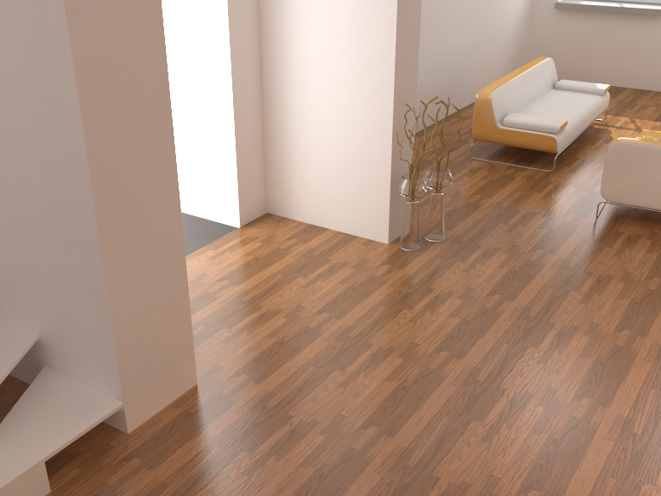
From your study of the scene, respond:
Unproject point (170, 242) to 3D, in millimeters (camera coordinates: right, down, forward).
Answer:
(-759, -28, 3561)

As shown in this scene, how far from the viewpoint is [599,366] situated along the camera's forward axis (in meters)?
4.16

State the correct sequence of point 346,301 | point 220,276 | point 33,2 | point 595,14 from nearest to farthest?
point 33,2
point 346,301
point 220,276
point 595,14

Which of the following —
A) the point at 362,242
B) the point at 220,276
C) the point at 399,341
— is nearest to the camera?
the point at 399,341

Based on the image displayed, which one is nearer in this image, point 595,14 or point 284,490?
point 284,490

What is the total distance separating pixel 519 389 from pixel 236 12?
3.17 meters

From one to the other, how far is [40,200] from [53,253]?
0.25 meters

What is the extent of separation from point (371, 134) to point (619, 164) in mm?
1945

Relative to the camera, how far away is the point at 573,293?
193 inches

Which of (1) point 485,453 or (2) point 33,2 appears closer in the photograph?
(2) point 33,2

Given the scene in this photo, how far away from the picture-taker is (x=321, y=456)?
348 cm

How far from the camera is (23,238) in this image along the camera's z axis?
11.5 ft

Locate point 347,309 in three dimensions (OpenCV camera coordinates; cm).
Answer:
(11, 38, 472)

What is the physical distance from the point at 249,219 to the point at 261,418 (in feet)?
8.17

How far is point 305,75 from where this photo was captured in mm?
5455

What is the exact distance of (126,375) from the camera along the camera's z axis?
11.5ft

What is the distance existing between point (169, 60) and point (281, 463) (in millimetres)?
3401

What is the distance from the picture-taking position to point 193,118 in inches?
226

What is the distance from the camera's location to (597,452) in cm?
352

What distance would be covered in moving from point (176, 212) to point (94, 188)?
53 centimetres

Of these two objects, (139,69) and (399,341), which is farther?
(399,341)

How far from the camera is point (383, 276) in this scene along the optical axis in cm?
513

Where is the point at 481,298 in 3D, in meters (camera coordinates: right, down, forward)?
(0.96, 0.32, 4.85)
